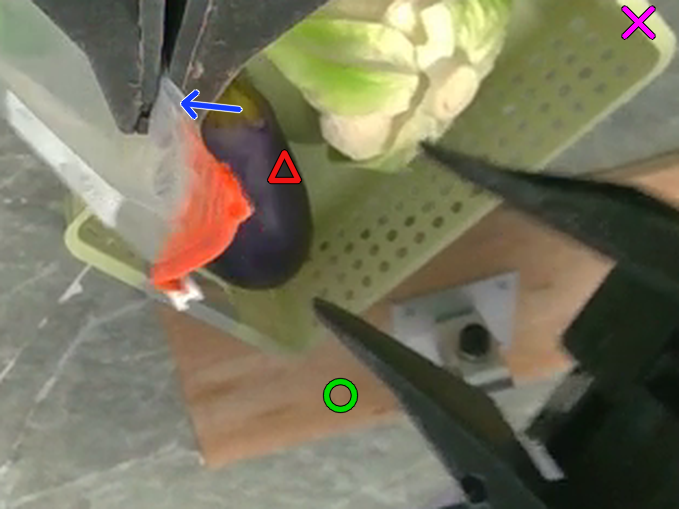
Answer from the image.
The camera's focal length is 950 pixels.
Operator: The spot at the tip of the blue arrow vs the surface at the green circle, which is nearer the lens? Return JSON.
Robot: {"result": "spot at the tip of the blue arrow"}
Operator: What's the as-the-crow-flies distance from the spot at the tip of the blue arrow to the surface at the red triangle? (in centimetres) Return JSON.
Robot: {"result_cm": 44.2}
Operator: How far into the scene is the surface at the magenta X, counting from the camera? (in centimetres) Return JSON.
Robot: {"result_cm": 53.4}
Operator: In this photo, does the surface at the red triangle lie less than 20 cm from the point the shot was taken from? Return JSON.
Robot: {"result": false}
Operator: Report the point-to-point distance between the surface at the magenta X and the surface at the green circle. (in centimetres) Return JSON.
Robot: {"result_cm": 39.7}
